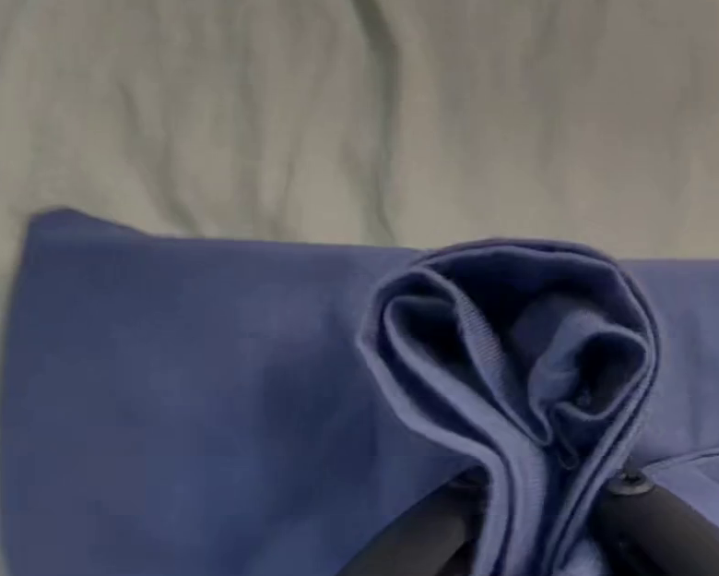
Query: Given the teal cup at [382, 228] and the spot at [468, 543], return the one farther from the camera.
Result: Not in frame.
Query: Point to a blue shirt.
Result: [207, 376]
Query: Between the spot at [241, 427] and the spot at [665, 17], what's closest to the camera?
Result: spot at [241, 427]
